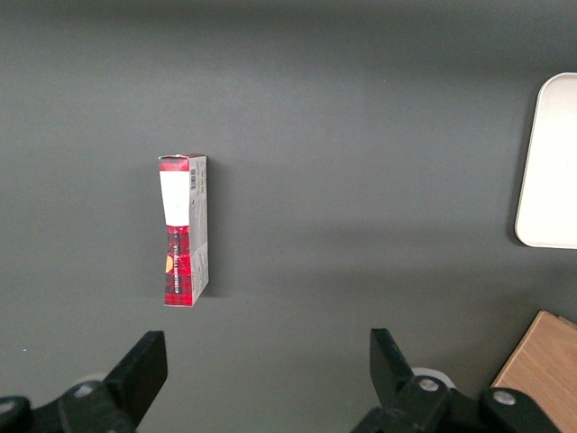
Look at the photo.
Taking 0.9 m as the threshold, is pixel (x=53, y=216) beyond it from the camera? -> no
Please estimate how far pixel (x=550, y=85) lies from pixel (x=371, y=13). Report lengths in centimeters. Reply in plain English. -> From pixel (x=550, y=85) to pixel (x=371, y=13) it is 27.7 cm.
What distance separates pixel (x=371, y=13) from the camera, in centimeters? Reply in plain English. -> Looking through the camera, pixel (x=371, y=13) is about 48.0 cm away.
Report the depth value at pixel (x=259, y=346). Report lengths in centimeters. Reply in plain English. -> From where the picture was taken, pixel (x=259, y=346) is about 58.2 cm away.
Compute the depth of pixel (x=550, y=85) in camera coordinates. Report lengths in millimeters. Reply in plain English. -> Pixel (x=550, y=85) appears at a camera distance of 500 mm.
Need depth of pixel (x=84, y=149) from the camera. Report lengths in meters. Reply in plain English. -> Pixel (x=84, y=149) has a depth from the camera of 0.512 m.
